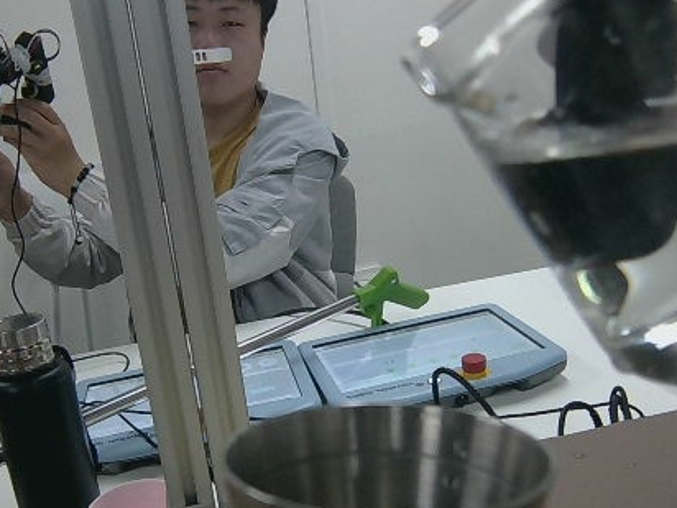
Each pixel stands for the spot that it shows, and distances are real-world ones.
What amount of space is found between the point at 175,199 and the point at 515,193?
1.068ft

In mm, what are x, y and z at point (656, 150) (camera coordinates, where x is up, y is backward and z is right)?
(20, -150, 61)

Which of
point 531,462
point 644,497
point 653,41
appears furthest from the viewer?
point 644,497

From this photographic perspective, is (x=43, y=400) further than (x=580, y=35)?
Yes

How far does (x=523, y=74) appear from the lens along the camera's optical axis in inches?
6.04

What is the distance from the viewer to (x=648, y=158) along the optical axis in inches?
5.94

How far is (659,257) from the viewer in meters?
0.154

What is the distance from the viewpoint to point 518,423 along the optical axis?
0.810 m

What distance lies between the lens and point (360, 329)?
1.101 meters

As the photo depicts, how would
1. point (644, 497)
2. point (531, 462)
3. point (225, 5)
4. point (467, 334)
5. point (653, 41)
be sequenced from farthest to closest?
point (225, 5)
point (467, 334)
point (644, 497)
point (531, 462)
point (653, 41)

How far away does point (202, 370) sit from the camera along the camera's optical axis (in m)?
0.488

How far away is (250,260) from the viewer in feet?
3.838

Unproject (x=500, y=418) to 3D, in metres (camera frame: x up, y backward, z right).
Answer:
(-0.178, -0.822, 0.175)

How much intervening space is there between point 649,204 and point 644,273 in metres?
0.014

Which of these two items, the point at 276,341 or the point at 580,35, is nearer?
the point at 580,35

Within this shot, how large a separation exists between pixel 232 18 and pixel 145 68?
773 mm

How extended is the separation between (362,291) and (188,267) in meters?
0.569

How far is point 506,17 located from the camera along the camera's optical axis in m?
0.153

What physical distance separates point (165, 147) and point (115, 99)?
0.124 ft

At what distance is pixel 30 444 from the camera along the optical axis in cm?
62.5

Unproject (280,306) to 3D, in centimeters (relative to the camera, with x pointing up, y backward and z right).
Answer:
(-8.5, -123.0, -9.4)

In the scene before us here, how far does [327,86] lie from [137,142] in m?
2.051

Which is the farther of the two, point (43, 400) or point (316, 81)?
point (316, 81)
